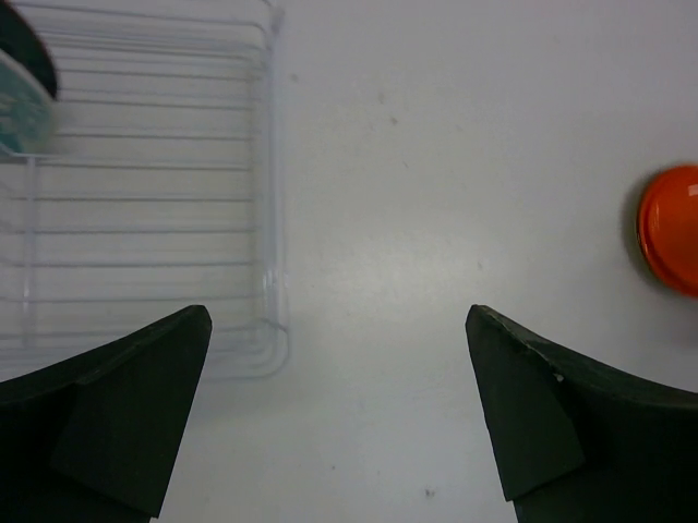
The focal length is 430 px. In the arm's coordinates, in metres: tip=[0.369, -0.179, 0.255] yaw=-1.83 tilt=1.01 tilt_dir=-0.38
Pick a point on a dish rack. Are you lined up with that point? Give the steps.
Dish rack: pixel (146, 217)
Where the gripper would land if lowered straight down: (300, 315)
Offset right in the image ≈ -0.139 m
Offset up in the image ≈ 0.088 m
Image right, in the arm's axes = (cos(yaw), sin(yaw)) = (cos(-1.83), sin(-1.83)) = (-0.256, -0.967)
Image up, in the arm's axes = (-sin(yaw), cos(yaw)) = (0.967, -0.256)
Move = offset right × image right + offset up × image up = -0.139 × (-0.256, -0.967) + 0.088 × (0.967, -0.256) = (0.121, 0.112) m
Target = tip + move = (0.369, -0.179) + (0.121, 0.112) = (0.490, -0.067) m
Distance to move = √(0.121² + 0.112²) = 0.165 m
Lined up (within 0.02 m)? 0.165 ≥ 0.02, so no
